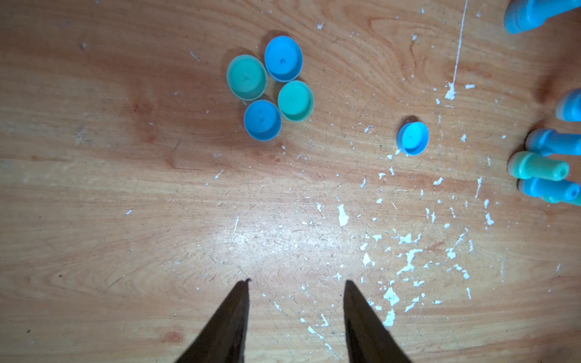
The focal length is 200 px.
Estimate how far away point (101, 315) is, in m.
0.156
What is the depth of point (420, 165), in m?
0.190
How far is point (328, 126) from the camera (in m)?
0.163
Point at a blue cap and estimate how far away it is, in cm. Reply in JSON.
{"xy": [283, 54], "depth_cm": 14.3}
